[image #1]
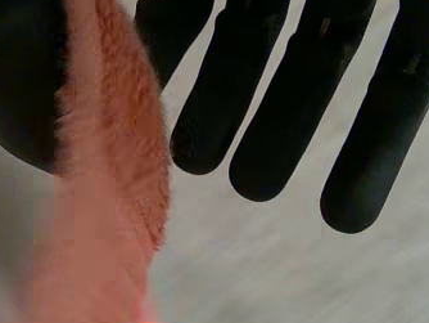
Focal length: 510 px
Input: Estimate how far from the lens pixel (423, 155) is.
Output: Approximately 0.475m
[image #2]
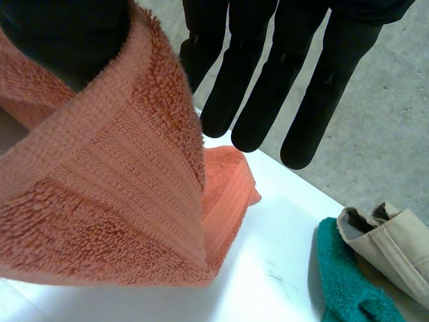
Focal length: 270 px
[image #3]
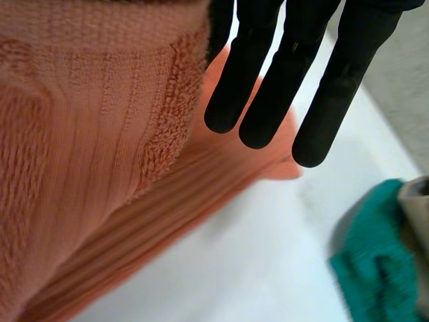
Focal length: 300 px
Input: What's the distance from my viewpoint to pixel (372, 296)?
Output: Approximately 0.227m
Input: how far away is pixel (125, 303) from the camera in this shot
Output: Approximately 0.154m
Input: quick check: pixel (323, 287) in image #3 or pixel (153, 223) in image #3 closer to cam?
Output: Pixel (153, 223) in image #3
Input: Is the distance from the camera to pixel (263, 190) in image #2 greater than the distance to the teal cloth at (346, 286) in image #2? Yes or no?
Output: Yes
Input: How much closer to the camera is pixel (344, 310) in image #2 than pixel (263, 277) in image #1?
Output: 0.265m
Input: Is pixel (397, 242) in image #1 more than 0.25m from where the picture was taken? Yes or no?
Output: Yes
